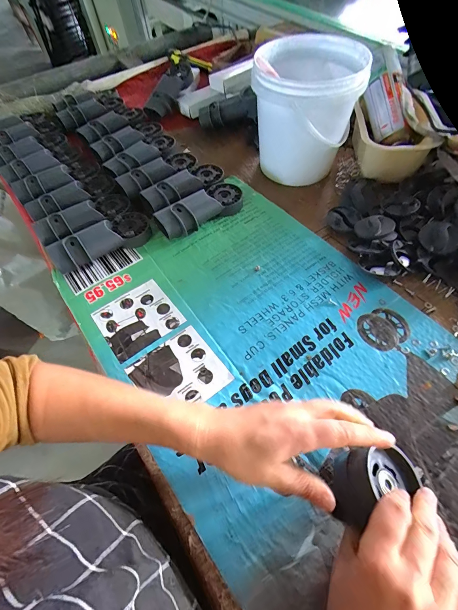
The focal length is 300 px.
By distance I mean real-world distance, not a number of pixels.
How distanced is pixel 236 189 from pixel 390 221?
0.265m

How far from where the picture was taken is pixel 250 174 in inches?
24.10

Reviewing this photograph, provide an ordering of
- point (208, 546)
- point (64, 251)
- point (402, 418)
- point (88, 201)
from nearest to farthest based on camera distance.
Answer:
point (208, 546)
point (402, 418)
point (64, 251)
point (88, 201)

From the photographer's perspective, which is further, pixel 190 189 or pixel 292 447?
pixel 190 189

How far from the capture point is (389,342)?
1.266 feet

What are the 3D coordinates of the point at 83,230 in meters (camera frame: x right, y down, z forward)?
(-0.232, -0.120, 0.471)

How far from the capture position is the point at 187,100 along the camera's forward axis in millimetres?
722

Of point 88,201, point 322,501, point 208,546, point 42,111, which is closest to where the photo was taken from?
point 322,501

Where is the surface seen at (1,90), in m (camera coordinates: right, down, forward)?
(-0.611, -0.578, 0.794)

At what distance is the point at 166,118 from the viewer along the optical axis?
734 millimetres

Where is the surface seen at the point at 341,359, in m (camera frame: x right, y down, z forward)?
(0.143, 0.069, 0.375)

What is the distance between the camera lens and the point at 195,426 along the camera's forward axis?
0.243m

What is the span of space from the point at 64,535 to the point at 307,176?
1.923 ft

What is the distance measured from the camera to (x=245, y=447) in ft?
0.760

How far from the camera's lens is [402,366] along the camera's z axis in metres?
0.366

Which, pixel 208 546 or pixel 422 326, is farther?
pixel 422 326

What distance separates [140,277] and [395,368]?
0.383 m

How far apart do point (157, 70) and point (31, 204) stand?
0.577 m

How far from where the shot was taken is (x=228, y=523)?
0.954 feet

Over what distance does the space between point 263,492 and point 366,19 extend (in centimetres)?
212.2

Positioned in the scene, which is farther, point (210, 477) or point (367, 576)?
point (210, 477)

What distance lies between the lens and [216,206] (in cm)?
51.0

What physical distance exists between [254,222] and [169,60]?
0.672 metres
